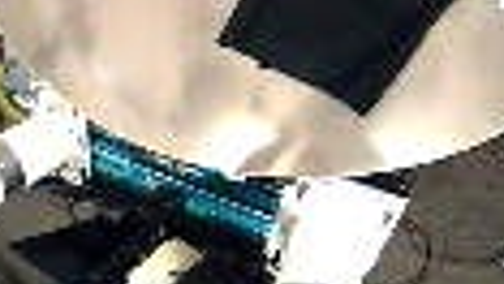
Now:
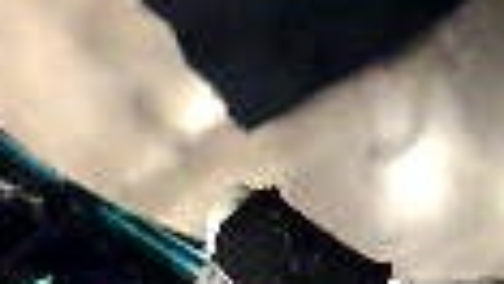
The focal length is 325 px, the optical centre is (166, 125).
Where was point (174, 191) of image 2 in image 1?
[268, 151]
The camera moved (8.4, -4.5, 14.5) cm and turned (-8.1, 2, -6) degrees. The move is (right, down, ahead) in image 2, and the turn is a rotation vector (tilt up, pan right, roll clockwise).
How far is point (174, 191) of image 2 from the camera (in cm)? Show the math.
Same point in image 1: (268, 151)
Lens distortion: small
With the camera's turn undone = (268, 151) rotated by (8.1, -2, 6) degrees = (255, 115)
Disparity in x = 255 - 174 = 81 px
Pixels from centre = 255 - 166 = 89 px
Depth = (focal length · move right - pixels from centre · move ahead) / disparity = (325 · 8.4 - 89 · 14.5) / 81 = (2730 - 1290.5) / 81 = 1439.5 / 81 = 17.8 cm
